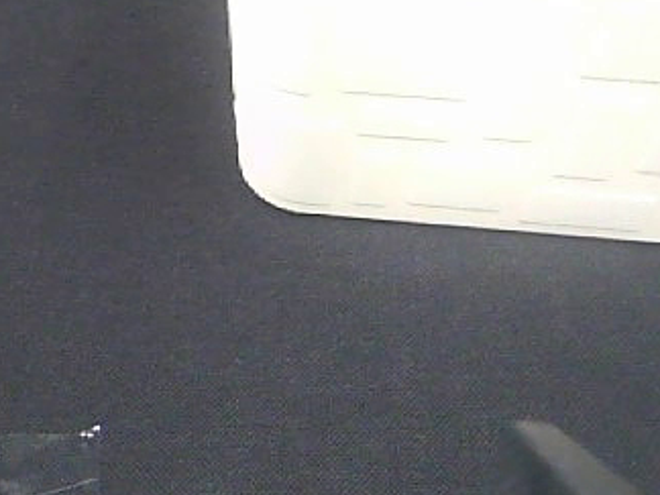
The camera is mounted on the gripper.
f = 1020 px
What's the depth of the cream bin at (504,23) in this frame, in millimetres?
The depth of the cream bin at (504,23) is 339 mm.
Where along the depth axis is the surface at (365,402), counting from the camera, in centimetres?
Relative to the camera, the surface at (365,402) sits at a depth of 40.1 cm.
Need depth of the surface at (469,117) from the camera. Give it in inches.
Along the camera's viewing axis, the surface at (469,117) is 15.1 in out.
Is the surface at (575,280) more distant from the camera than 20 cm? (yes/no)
yes
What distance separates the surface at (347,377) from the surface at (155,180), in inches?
A string stretched from the surface at (347,377) to the surface at (155,180) would measure 5.1 in.
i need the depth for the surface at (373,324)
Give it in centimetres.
The camera is separated from the surface at (373,324) by 42.4 cm.
